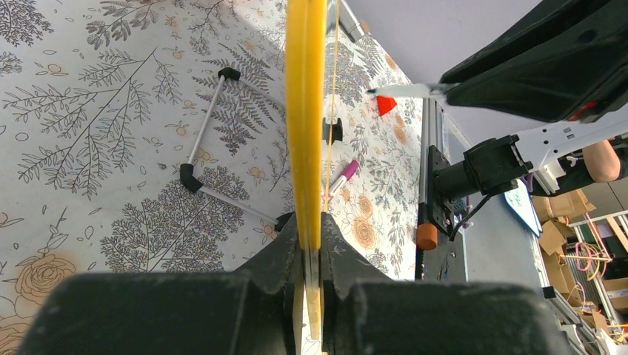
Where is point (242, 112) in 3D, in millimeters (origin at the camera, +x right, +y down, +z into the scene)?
(-79, -74, 343)

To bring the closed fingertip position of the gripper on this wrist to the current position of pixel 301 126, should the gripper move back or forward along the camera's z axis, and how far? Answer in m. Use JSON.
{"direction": "back", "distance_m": 0.083}

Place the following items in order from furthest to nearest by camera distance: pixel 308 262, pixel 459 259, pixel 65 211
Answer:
pixel 459 259
pixel 65 211
pixel 308 262

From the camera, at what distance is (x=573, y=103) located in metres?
0.205

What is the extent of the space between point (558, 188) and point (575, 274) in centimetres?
277.0

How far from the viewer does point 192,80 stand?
1.031 ft

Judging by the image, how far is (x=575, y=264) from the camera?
3461 mm

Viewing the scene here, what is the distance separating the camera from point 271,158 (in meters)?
0.345

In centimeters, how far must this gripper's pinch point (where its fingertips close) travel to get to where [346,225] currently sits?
24.3

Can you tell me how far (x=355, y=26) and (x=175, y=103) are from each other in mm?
436

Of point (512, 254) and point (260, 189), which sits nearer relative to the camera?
point (260, 189)

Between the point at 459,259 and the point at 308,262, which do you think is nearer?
the point at 308,262

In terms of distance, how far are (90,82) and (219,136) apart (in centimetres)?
10.9

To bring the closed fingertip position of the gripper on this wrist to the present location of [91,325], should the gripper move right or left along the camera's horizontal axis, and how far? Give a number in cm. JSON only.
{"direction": "left", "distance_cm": 2.0}

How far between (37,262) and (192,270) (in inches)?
3.64

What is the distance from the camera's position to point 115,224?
219 millimetres

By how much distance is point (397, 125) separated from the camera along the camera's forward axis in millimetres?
600

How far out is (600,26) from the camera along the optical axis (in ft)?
0.555

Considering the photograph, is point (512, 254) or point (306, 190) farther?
point (512, 254)

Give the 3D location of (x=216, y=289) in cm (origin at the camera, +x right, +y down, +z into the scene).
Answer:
(-1.0, 1.1, 3.3)

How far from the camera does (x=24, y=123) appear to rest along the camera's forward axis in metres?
0.206

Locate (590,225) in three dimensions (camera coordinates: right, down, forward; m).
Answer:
(3.141, 0.506, 3.592)

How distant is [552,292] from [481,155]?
1.757 feet

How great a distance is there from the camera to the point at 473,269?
22.52 inches

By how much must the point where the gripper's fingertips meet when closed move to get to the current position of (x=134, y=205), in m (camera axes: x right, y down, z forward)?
(-0.131, -0.001, 0.083)

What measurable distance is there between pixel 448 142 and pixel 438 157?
0.142 m

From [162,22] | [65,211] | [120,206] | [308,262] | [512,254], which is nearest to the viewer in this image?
[308,262]
